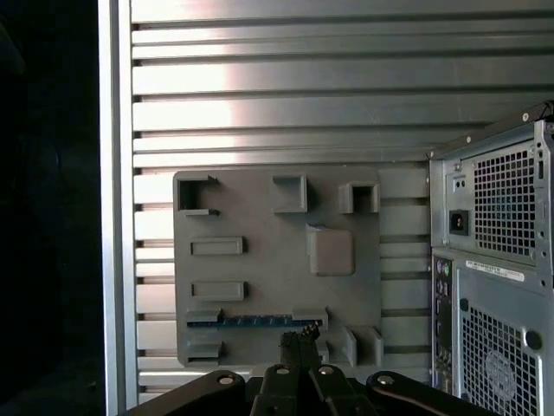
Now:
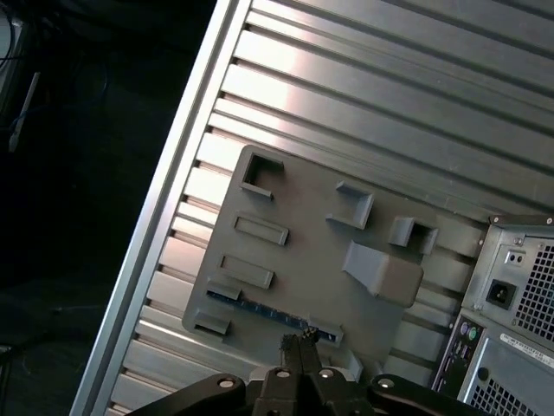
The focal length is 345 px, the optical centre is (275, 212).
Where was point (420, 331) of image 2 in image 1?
[403, 284]
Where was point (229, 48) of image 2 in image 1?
[127, 89]
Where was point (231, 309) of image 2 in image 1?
[215, 332]
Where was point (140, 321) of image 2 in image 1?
[140, 374]
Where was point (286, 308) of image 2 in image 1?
[270, 311]
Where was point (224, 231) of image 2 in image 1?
[184, 261]
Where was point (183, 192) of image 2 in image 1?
[135, 239]
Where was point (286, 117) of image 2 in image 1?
[203, 132]
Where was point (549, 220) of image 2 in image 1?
[468, 139]
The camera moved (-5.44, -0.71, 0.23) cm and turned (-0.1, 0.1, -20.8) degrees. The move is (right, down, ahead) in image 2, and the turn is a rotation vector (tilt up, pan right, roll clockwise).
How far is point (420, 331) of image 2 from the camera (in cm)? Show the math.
In image 1: (403, 284)
Lens distortion: small
Corrected for the turn = (403, 284) rotated by (0.1, -0.1, 20.8) degrees = (369, 324)
Parallax in x = 369 - 420 = -51 px
Pixels from centre = 369 - 275 = 94 px
Depth = (focal length × move right - pixels from centre × move ahead) / parallax = (345 × (-5.44) - 94 × 0.23) / (-51) = (-1876.8 - 21.62) / (-51) = -1898.42 / (-51) = 37.2 cm
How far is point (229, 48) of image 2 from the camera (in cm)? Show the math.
In image 1: (127, 89)
Lens distortion: small
Corrected for the turn = (127, 89) rotated by (0.1, -0.1, 20.8) degrees = (180, 44)
Parallax in x = 180 - 229 = -49 px
Pixels from centre = 180 - 275 = -95 px
Depth = (focal length × move right - pixels from centre × move ahead) / parallax = (345 × (-5.44) - (-95) × 0.23) / (-49) = (-1876.8 - (-21.85)) / (-49) = -1854.95 / (-49) = 37.9 cm
